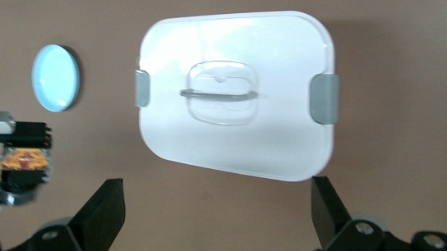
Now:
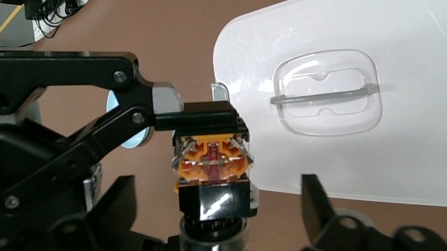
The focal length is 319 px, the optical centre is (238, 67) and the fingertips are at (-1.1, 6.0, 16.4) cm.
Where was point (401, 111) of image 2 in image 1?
[268, 114]
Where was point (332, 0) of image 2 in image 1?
[237, 24]
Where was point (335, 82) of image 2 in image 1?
[230, 86]
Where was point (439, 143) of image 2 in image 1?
[287, 139]
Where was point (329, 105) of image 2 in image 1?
[223, 102]
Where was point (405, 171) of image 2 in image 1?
[264, 155]
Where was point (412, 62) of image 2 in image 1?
[281, 81]
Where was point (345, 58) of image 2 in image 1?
[239, 69]
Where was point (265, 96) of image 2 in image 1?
[178, 87]
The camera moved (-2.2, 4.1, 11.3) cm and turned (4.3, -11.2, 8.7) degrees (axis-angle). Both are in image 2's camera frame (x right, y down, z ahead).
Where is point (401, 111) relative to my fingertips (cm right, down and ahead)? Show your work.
Same point in image 1: (268, 114)
Lens distortion: small
With the camera's turn undone = (268, 114) rotated by (-4.3, 11.2, -8.7) degrees = (343, 131)
Shift in x = 343 − 401 = -58 px
Pixels from centre = 343 − 238 = 105 px
Depth = (focal length × move right − pixels from centre × move ahead) / shift = (319 × (-2.2) − 105 × 11.3) / (-58) = (-701.8 − 1186.5) / (-58) = -1888.3 / (-58) = 32.6 cm
Right of the camera ≈ 16.8 cm
Down from the camera ≈ 4.6 cm
Offset = (right, down, depth) − fingertips = (16.8, 4.6, 32.6) − (-1.1, 6.0, 16.4) = (17.9, -1.4, 16.2) cm
Would the fingertips close on that exact spot? no
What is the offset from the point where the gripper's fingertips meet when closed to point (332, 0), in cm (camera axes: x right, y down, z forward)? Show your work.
Same point in image 1: (237, 24)
Lens distortion: small
With the camera's turn undone = (237, 24) rotated by (-4.3, 11.2, -8.7) degrees = (295, 44)
Shift in y = 44 − 0 = 44 px
Pixels from centre = 44 − 67 = -23 px
Depth = (focal length × move down − pixels from centre × move ahead) / shift = (319 × 4.1 − (-23) × 11.3) / 44 = (1307.9 − (-259.9)) / 44 = 1567.8 / 44 = 35.6 cm
Right of the camera = (x − centre x) × depth / focal length = (332 − 238) × 35.6 / 319 = 10.5 cm
Down from the camera = (y − centre y) × depth / focal length = (0 − 67) × 35.6 / 319 = -7.5 cm
Offset = (right, down, depth) − fingertips = (10.5, -7.5, 35.6) − (-1.1, 6.0, 16.4) = (11.6, -13.5, 19.2) cm
Would the fingertips close on that exact spot? no
